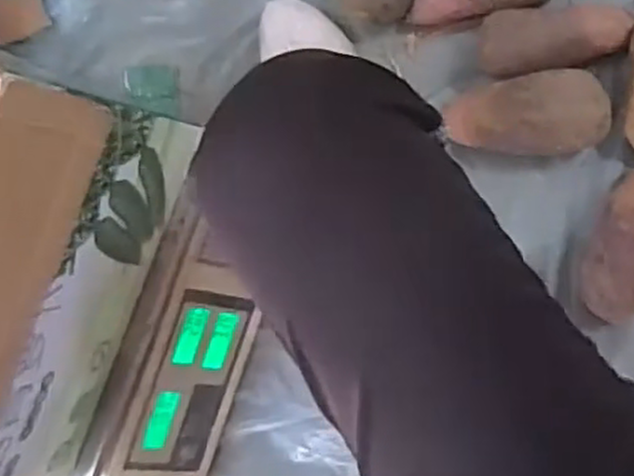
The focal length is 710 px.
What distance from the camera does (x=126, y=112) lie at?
54.6 cm

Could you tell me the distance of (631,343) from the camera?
26.01 inches

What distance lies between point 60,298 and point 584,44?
1.646 ft

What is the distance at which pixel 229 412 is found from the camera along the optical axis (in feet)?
2.587

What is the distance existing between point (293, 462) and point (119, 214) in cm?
35.0

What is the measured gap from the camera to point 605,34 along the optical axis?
63.4cm

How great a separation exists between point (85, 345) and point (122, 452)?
160 mm

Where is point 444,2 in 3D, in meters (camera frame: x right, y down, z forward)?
(0.127, -0.234, 0.674)

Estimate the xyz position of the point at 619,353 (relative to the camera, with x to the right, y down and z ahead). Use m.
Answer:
(0.292, 0.110, 0.667)

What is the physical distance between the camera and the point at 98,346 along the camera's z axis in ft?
2.133

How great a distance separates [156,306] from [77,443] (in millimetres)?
134

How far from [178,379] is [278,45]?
1.137 feet

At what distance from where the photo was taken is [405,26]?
726mm

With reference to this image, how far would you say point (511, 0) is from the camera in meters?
0.648

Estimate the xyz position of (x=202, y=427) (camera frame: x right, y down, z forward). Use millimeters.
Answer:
(-110, 187, 778)

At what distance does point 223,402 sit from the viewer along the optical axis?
781mm

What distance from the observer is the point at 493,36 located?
0.644m

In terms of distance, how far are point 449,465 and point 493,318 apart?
0.071m
